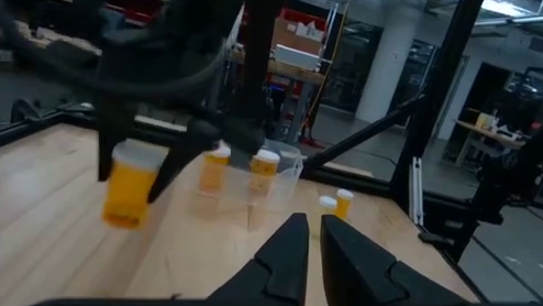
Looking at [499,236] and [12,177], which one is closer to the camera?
[12,177]

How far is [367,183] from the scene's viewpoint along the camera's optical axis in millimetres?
819

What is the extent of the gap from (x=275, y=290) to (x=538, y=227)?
489.3 cm

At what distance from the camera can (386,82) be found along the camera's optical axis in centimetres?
510.3

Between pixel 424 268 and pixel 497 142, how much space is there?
4.638m

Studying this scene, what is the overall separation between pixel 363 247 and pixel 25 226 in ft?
1.338

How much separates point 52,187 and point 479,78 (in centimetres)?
562.2

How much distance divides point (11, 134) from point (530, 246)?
3971 mm

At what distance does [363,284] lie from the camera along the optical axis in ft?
0.213

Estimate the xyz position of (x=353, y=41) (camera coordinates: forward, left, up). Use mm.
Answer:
(5067, -1163, 1569)

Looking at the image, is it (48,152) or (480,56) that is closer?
(48,152)

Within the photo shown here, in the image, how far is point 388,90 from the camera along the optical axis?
16.777ft

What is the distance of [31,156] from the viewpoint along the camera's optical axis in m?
0.531

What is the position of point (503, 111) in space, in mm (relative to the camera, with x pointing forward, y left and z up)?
(4668, -3133, 555)

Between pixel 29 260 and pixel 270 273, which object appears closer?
pixel 270 273

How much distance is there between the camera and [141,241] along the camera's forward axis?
1.318 feet

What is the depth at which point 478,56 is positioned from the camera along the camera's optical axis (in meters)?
4.926

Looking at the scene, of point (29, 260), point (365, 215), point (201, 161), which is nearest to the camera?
point (29, 260)

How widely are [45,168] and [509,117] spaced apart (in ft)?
17.774

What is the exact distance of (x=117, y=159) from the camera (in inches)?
11.48

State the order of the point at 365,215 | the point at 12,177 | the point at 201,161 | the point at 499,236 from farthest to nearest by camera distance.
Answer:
1. the point at 499,236
2. the point at 365,215
3. the point at 201,161
4. the point at 12,177

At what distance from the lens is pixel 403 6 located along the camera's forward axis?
4985 mm

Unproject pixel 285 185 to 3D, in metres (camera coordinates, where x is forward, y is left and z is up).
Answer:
(0.578, -0.023, -0.053)
